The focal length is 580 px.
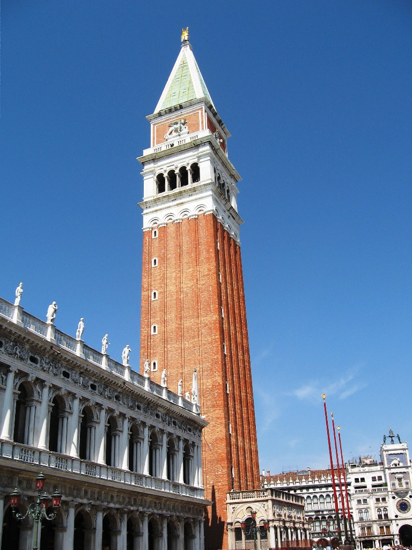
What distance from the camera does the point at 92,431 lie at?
29.4 metres

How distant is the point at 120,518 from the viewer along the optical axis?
98.0 ft

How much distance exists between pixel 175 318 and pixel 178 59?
35.0 m

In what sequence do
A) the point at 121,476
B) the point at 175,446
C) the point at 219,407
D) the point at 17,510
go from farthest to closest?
the point at 219,407, the point at 175,446, the point at 121,476, the point at 17,510

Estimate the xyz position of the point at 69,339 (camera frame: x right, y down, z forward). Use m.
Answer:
(-6.72, 3.18, 28.66)

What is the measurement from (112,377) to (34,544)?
45.9 ft

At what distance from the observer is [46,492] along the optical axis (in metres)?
24.3

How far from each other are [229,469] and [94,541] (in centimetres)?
2047

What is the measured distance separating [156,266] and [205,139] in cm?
1376

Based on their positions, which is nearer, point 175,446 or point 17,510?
point 17,510

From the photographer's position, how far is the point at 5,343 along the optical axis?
2397 cm

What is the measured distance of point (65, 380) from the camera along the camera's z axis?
2748 centimetres

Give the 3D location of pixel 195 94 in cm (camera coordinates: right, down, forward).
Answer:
(-115, -1983, 6394)

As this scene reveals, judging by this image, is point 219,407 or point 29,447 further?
point 219,407

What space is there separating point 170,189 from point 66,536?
132 ft

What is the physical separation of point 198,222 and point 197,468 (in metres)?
24.4

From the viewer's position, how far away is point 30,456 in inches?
940

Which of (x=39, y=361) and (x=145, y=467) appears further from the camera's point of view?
(x=145, y=467)

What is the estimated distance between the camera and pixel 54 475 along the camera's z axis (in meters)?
24.5

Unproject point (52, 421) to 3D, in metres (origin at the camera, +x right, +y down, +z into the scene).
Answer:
(-7.07, 6.77, 26.88)

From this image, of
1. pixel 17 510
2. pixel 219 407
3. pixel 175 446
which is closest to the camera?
pixel 17 510

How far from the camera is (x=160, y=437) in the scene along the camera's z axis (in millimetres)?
36344

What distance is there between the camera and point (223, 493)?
44.8 meters
